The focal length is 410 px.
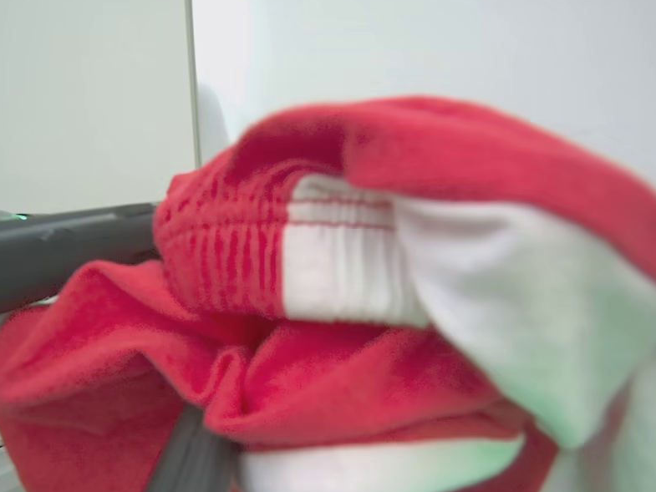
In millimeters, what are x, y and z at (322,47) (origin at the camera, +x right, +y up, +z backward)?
(-14, 351, -771)

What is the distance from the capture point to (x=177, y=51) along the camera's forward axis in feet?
2.58

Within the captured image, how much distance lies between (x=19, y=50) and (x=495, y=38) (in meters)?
0.67

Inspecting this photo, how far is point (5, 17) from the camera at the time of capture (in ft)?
1.79

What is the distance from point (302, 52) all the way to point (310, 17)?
5.6cm

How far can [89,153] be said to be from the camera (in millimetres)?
673

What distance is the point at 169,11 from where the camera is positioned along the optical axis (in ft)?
2.47

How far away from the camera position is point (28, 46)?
0.58 m

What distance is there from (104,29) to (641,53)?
0.75m

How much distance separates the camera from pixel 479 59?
601 millimetres

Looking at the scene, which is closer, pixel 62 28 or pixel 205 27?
pixel 62 28

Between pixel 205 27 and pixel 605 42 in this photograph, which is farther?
pixel 205 27

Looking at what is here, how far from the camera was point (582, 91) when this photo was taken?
531 mm

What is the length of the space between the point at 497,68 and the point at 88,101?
62.6 cm

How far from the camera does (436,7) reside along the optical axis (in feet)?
2.06

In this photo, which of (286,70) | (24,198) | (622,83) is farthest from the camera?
(286,70)

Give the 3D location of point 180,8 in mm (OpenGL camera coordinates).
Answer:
(-271, 432, -752)

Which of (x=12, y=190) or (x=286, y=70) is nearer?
(x=12, y=190)

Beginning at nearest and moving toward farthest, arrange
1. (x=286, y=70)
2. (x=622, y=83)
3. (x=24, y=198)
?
(x=622, y=83), (x=24, y=198), (x=286, y=70)

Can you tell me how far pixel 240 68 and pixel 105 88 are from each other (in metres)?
0.34

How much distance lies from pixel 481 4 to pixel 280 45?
1.297 feet

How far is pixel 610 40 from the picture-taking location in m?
0.51

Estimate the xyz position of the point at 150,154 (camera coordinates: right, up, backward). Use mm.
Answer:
(-345, 179, -769)
